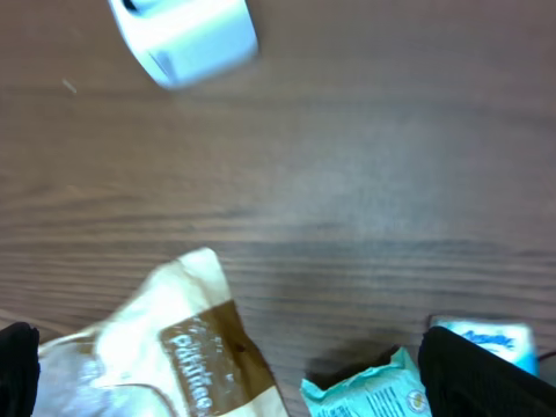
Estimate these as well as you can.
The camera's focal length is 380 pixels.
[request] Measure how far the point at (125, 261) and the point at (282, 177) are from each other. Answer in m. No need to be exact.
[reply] 0.14 metres.
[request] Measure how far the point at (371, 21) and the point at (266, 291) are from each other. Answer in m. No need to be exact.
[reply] 0.22 metres.
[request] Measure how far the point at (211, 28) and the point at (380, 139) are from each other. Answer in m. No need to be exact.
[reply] 0.14 metres.
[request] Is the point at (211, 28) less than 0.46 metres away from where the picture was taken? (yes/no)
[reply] Yes.
